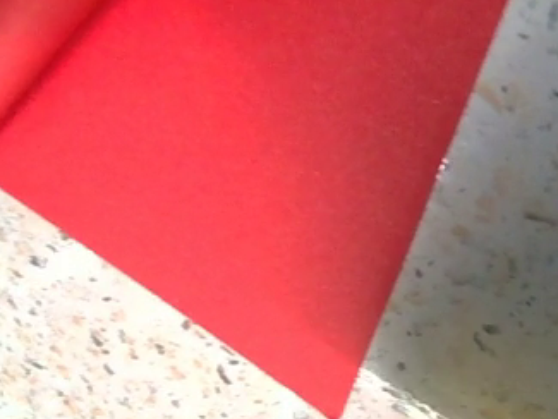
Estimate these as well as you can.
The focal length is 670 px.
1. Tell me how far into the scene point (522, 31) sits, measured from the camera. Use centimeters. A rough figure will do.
Around 7 cm.
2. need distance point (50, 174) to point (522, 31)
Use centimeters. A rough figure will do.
Just about 10 cm.
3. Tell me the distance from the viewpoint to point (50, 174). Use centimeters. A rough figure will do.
Approximately 14 cm.
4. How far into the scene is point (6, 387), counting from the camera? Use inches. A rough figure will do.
The depth is 8 in.
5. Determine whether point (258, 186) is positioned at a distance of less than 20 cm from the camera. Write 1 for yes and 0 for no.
1
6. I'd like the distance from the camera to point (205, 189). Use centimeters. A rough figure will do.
Maybe 11 cm.
